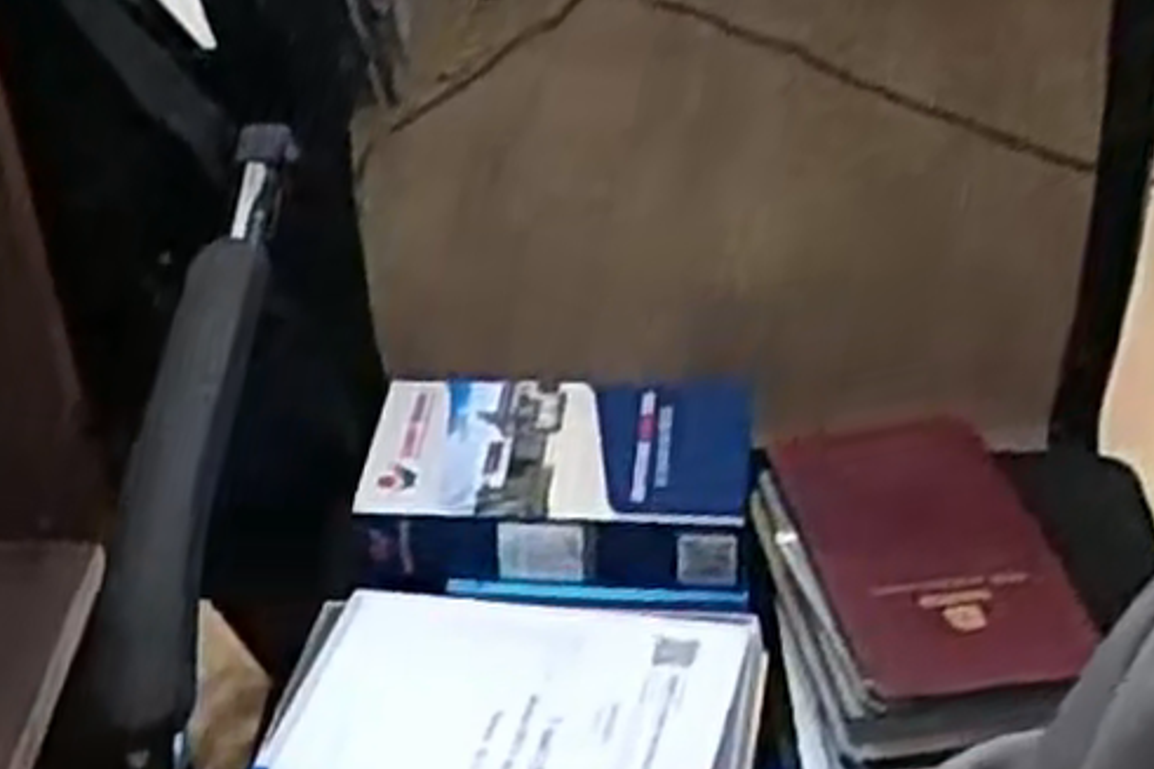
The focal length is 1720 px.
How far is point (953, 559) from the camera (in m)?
0.794
